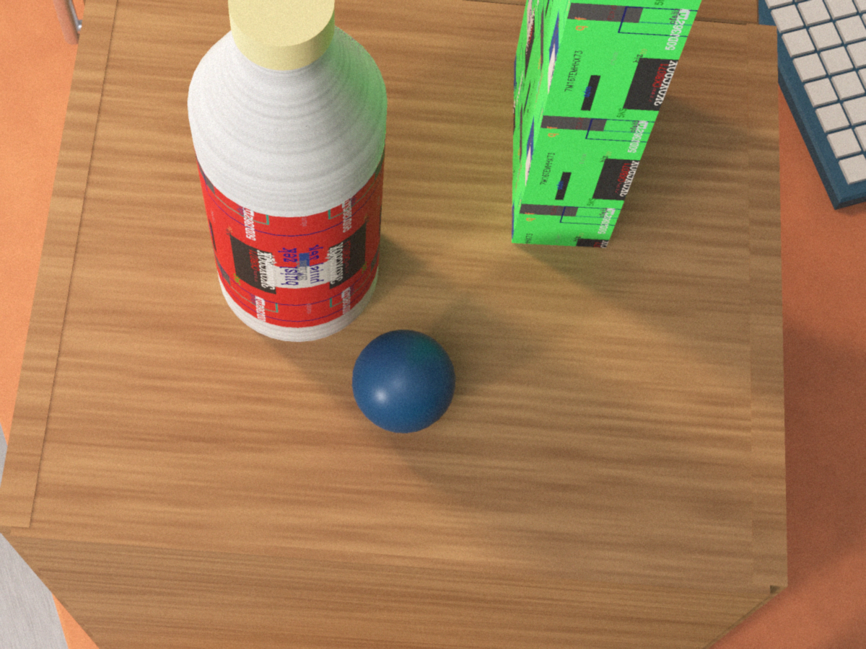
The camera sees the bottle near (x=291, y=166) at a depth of 47.2 cm.
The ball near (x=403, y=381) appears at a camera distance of 55.6 cm.
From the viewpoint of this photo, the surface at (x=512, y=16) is 65.9 cm away.
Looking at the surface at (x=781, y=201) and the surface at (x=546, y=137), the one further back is the surface at (x=781, y=201).
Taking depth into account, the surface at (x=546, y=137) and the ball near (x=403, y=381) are 10.1 cm apart.
